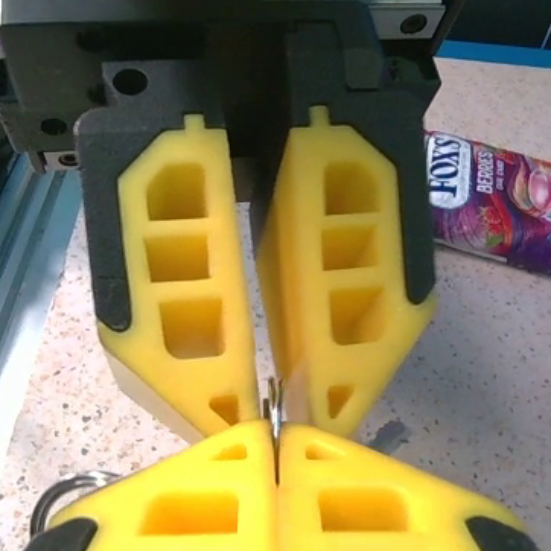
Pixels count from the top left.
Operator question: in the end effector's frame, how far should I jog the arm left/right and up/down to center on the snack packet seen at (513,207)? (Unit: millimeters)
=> 161 right, 89 down
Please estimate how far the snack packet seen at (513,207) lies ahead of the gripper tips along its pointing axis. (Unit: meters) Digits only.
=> 0.299
